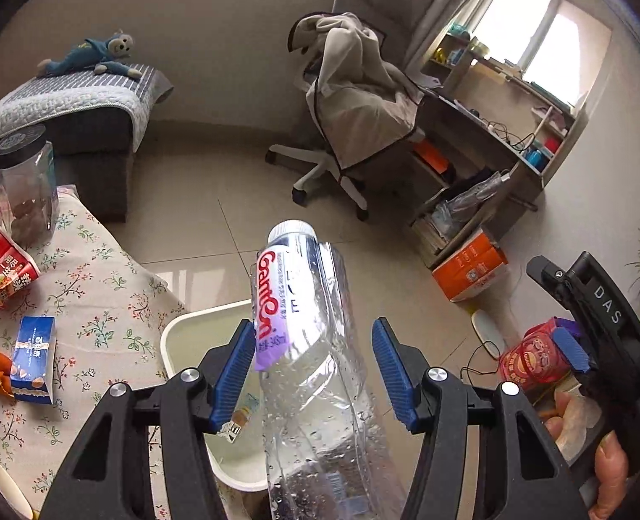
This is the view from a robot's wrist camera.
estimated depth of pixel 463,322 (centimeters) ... 104.2
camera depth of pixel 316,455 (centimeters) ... 7.2
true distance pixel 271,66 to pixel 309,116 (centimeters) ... 36.3
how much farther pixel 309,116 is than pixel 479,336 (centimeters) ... 23.9
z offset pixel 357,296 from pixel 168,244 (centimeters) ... 21.0
